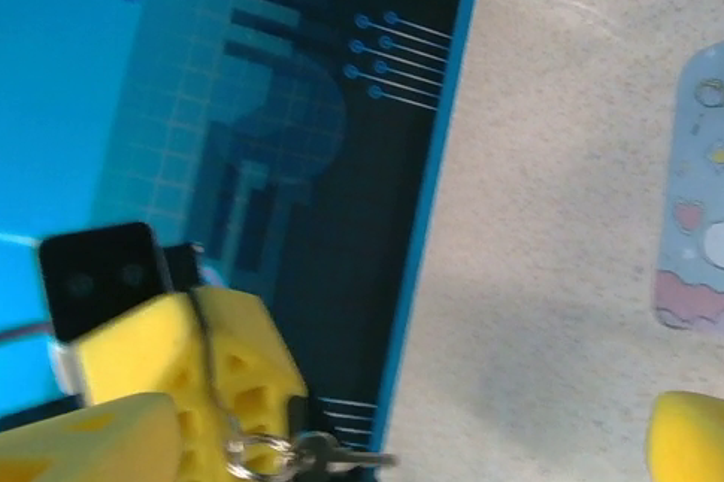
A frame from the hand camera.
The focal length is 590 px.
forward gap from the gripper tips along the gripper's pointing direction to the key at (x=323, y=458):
5.3 centimetres
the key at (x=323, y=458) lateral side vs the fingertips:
left
